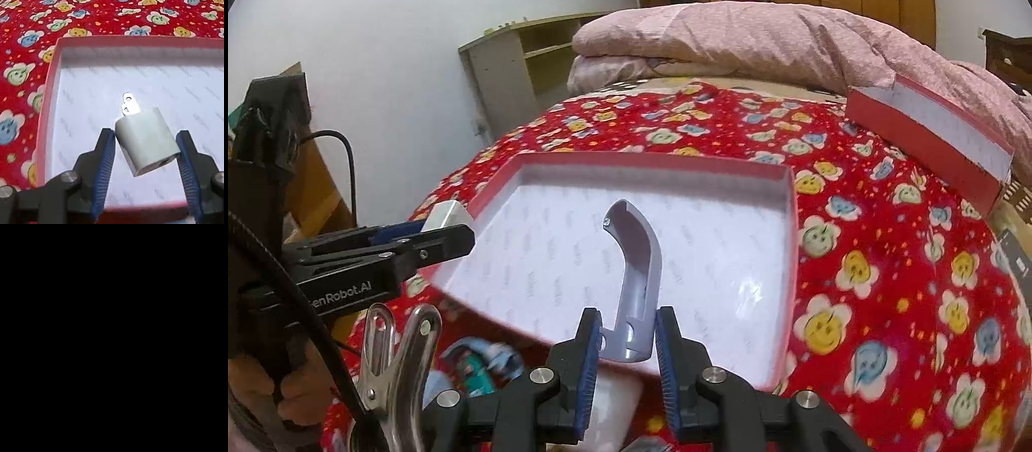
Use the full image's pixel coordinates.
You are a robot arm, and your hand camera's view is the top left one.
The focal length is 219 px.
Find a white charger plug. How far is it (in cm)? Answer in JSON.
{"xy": [147, 142], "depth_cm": 10.5}
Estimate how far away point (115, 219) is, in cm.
15.1
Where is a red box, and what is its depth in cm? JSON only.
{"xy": [49, 86], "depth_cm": 19.3}
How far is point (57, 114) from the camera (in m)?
0.202
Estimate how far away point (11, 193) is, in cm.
6.5
